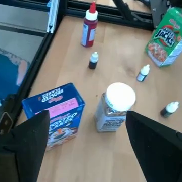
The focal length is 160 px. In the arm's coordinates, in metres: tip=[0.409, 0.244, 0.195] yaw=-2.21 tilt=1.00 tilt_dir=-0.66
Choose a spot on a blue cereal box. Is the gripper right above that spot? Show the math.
Blue cereal box: pixel (57, 109)
Where the gripper would land: (75, 174)
Gap right in the picture ≈ -0.029 m
Gap up in the picture ≈ 0.052 m
Picture right, in the arm's axes = (cos(yaw), sin(yaw)) = (cos(-2.21), sin(-2.21)) = (-0.597, -0.803)
Picture up, in the arm's axes = (-sin(yaw), cos(yaw)) = (0.803, -0.597)
Move = gap right × picture right + gap up × picture up = -0.029 × (-0.597, -0.803) + 0.052 × (0.803, -0.597) = (0.059, -0.008) m
Target = tip + move = (0.409, 0.244) + (0.059, -0.008) = (0.468, 0.236) m
Length of the move = √(0.059² + (-0.008)²) = 0.060 m
Lined up (within 0.02 m)? 0.060 ≥ 0.02, so no
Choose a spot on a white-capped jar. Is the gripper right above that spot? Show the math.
White-capped jar: pixel (116, 105)
Where the gripper would land: (75, 174)
Gap right in the picture ≈ 0.055 m
Gap up in the picture ≈ 0.074 m
Picture right, in the arm's axes = (cos(yaw), sin(yaw)) = (cos(-2.21), sin(-2.21)) = (-0.597, -0.803)
Picture up, in the arm's axes = (-sin(yaw), cos(yaw)) = (0.803, -0.597)
Move = gap right × picture right + gap up × picture up = 0.055 × (-0.597, -0.803) + 0.074 × (0.803, -0.597) = (0.027, -0.088) m
Target = tip + move = (0.409, 0.244) + (0.027, -0.088) = (0.436, 0.156) m
Length of the move = √(0.027² + (-0.088)²) = 0.092 m
Lined up (within 0.02 m)? 0.092 ≥ 0.02, so no
